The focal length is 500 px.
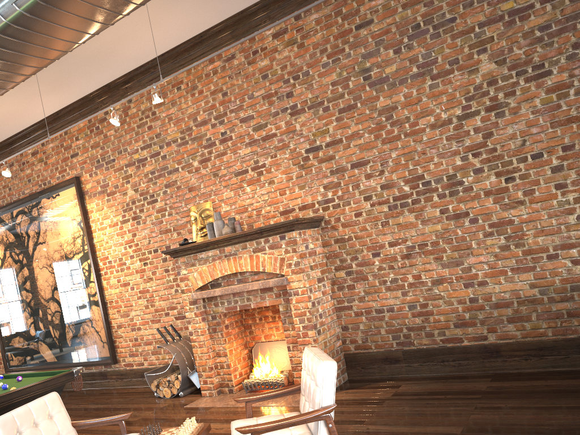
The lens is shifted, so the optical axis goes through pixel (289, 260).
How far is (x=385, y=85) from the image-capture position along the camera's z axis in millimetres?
5190

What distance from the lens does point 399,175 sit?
5223 millimetres

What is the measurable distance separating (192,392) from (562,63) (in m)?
5.53

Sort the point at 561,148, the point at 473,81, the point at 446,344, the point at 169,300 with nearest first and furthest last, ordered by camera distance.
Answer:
the point at 561,148 → the point at 473,81 → the point at 446,344 → the point at 169,300

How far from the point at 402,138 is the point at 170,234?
3486mm

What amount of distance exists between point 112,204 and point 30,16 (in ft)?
13.1

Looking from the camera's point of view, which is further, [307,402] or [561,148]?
[561,148]

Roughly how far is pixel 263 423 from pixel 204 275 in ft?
10.8

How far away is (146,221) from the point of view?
284 inches

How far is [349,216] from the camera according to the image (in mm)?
5569

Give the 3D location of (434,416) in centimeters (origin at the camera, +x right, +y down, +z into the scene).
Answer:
(119, 128, 414)

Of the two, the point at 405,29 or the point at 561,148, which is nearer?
the point at 561,148

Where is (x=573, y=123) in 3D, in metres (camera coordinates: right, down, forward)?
(2.46, -1.19, 4.37)

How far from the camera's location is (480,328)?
4.98m

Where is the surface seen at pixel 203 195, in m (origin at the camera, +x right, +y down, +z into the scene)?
(-1.15, -0.86, 6.62)

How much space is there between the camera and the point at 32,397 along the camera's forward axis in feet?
15.6

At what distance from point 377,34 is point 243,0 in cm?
157

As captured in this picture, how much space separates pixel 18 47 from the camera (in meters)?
4.18

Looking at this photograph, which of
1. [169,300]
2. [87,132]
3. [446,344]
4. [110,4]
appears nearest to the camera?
[110,4]

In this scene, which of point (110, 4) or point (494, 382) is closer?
point (110, 4)

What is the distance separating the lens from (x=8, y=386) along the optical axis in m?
4.95

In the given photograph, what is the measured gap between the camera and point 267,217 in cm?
614

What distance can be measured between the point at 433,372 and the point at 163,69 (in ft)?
16.7
